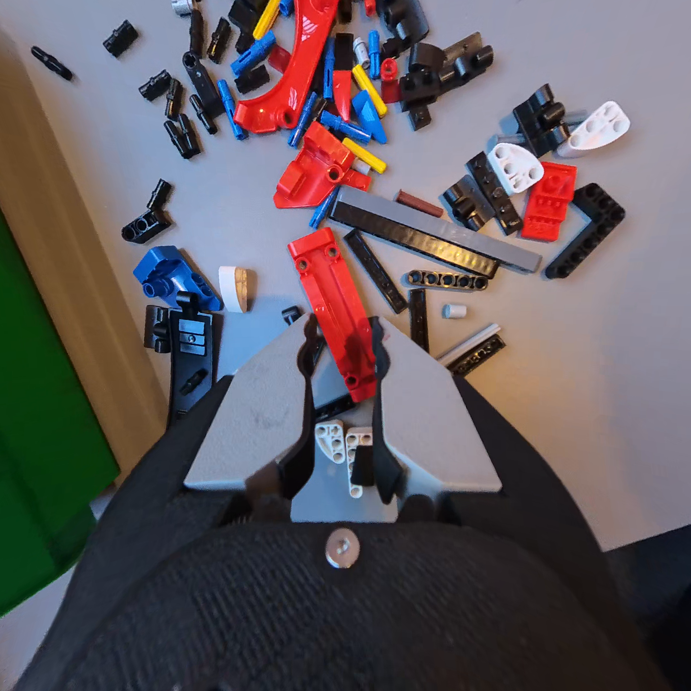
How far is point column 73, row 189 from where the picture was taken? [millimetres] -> Its depth is about 151 millimetres.
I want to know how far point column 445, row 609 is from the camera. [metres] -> Somewhere near 0.043 metres.
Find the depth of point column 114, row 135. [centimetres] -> I'd say 14.5 centimetres.
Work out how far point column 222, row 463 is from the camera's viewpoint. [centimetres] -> 6.8 centimetres.
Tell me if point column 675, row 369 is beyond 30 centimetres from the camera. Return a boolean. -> False
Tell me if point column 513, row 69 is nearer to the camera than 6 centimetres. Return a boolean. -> False
